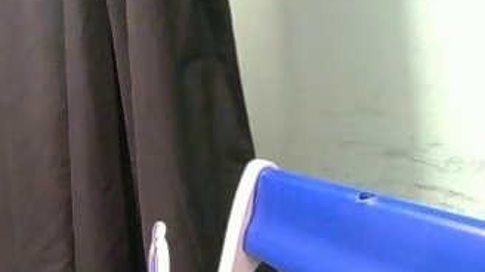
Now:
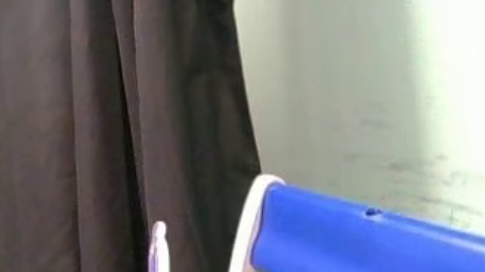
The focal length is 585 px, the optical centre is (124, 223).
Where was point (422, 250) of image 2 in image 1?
[416, 234]
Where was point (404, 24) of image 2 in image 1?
[400, 9]
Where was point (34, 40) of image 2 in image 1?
[27, 26]
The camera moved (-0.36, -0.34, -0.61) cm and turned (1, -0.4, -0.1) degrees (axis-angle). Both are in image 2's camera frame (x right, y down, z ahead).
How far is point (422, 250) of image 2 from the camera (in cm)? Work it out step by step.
Same point in image 1: (416, 234)
Lens distortion: small
With the camera's turn undone = (416, 234) rotated by (-1, 0.4, 0.1) degrees = (421, 245)
Parallax in y = 245 − 250 = -5 px, too small to triangulate
Depth ≈ 30.9 cm
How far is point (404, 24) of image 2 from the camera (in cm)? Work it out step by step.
Same point in image 1: (400, 9)
Lens distortion: small
With the camera's turn undone = (400, 9) rotated by (-1, 0.4, 0.1) degrees = (404, 20)
Parallax in y = 20 − 24 = -4 px, too small to triangulate
Depth ≈ 82.7 cm
